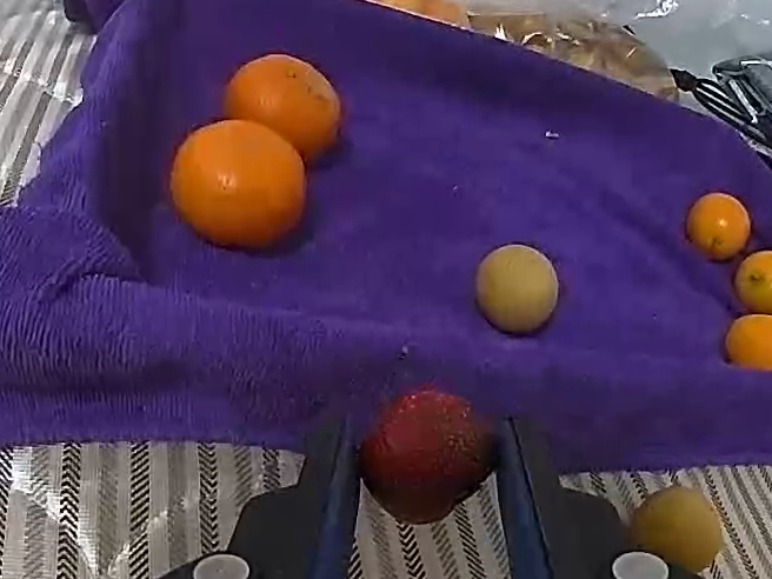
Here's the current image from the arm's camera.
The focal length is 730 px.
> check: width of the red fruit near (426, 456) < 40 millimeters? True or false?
True
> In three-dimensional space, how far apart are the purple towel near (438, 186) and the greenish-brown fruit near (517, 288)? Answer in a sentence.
The straight-line distance between the purple towel and the greenish-brown fruit near (517, 288) is 76 millimeters.
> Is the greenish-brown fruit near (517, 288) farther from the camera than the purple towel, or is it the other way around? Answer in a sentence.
Of the two, the greenish-brown fruit near (517, 288) and the purple towel, the farther is the purple towel.
